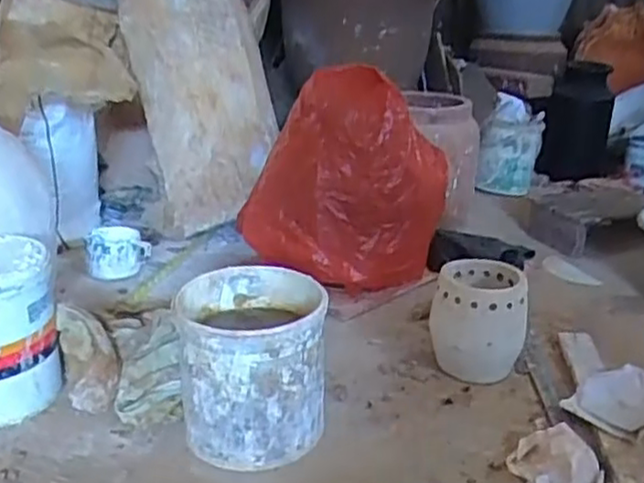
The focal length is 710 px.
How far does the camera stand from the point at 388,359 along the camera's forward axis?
1.026 metres

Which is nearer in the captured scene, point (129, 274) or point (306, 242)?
point (306, 242)

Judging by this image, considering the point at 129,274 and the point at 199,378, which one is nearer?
the point at 199,378

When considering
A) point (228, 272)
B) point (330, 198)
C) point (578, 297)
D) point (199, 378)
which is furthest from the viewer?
point (578, 297)

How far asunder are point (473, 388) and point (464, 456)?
0.144 metres

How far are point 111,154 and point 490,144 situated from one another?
2.985ft

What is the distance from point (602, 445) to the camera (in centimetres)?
83.5

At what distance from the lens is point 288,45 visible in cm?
174.5

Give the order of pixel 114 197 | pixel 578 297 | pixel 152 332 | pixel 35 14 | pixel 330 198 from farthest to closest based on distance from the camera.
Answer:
1. pixel 35 14
2. pixel 114 197
3. pixel 578 297
4. pixel 330 198
5. pixel 152 332

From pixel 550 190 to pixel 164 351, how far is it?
1.142 m

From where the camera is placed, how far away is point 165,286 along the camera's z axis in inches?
50.73

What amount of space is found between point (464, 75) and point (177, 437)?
1.444m

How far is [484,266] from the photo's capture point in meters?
1.028

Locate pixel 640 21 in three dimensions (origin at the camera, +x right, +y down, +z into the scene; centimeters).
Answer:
(97.4, -67.3, 212.3)

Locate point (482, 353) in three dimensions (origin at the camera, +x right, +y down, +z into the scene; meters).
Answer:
(0.218, 0.152, 0.952)

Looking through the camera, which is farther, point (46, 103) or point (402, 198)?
point (46, 103)

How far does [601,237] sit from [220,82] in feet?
2.798

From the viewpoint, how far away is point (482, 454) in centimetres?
84.5

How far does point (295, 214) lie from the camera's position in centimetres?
113.3

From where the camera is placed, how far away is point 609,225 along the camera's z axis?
57.18 inches

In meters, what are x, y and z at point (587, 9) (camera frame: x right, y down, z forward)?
(0.779, -0.681, 2.044)

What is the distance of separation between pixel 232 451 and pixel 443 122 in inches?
34.81

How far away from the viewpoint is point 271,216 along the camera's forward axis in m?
1.174
